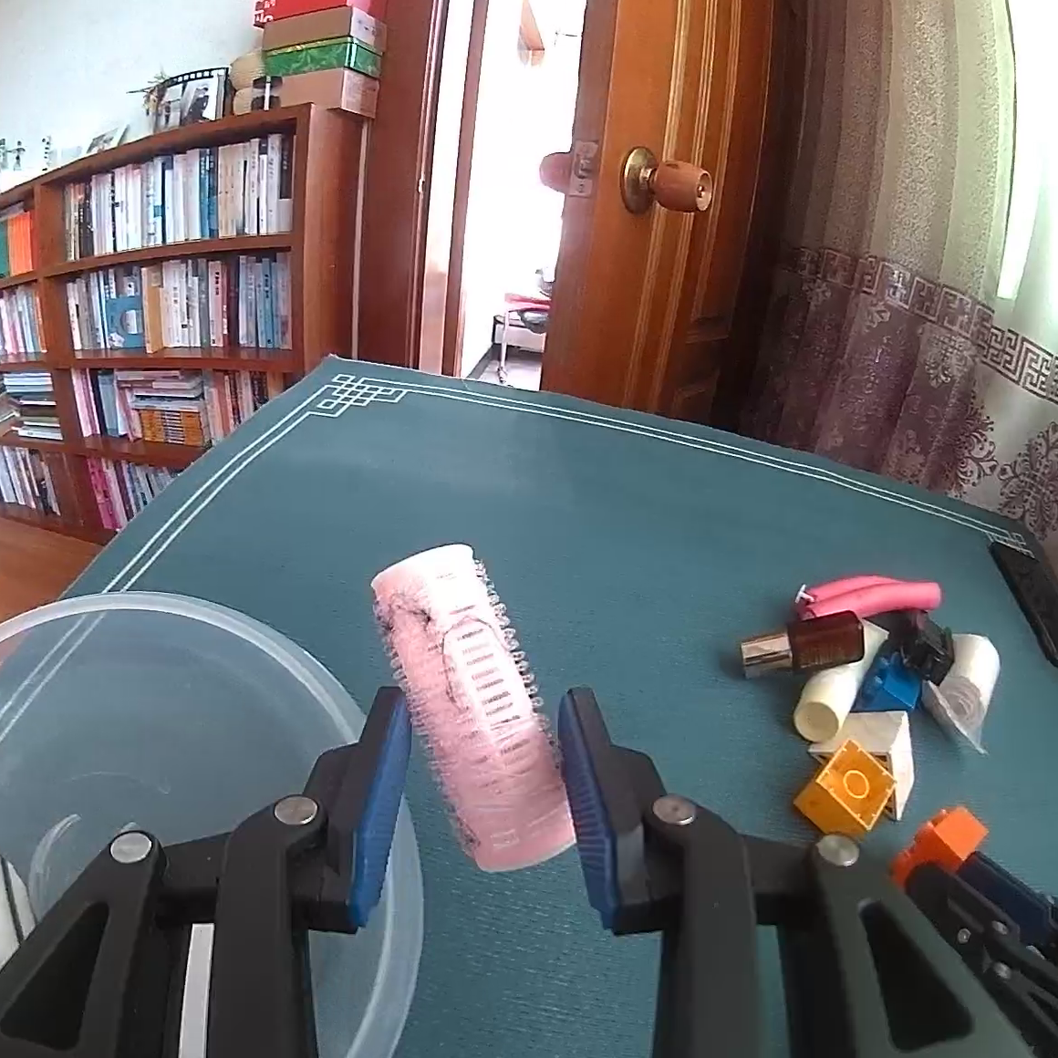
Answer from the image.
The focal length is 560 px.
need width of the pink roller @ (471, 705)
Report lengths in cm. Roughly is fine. 3 cm
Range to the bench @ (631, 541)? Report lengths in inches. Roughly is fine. 12 in
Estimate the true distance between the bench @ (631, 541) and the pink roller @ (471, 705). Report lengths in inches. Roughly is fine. 9 in
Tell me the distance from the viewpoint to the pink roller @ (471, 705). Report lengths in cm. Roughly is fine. 11 cm
